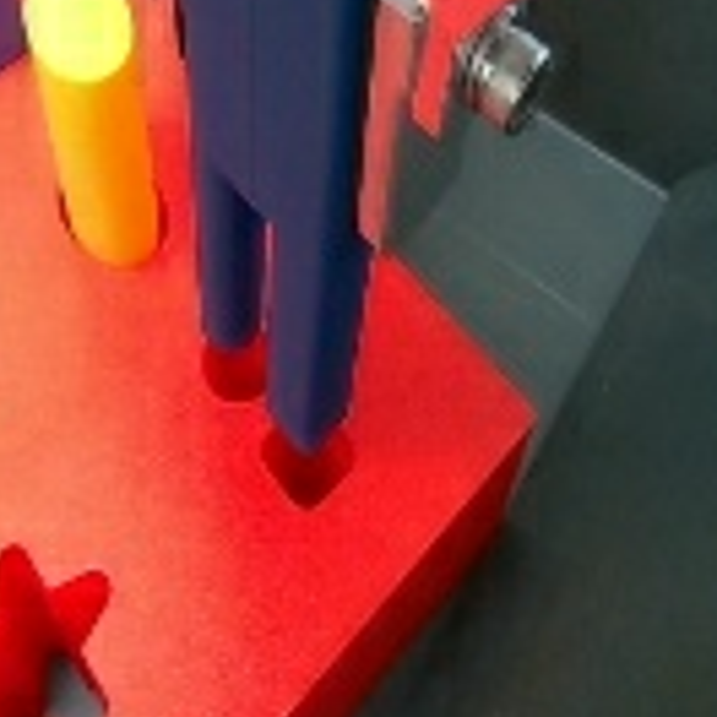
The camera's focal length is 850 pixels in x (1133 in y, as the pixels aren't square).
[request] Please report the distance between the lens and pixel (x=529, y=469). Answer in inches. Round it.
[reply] 10 in
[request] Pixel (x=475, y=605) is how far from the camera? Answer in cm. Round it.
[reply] 23 cm
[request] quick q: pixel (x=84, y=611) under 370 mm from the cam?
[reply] Yes
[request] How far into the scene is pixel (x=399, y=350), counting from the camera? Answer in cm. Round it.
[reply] 21 cm
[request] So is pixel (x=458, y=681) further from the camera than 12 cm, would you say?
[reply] Yes
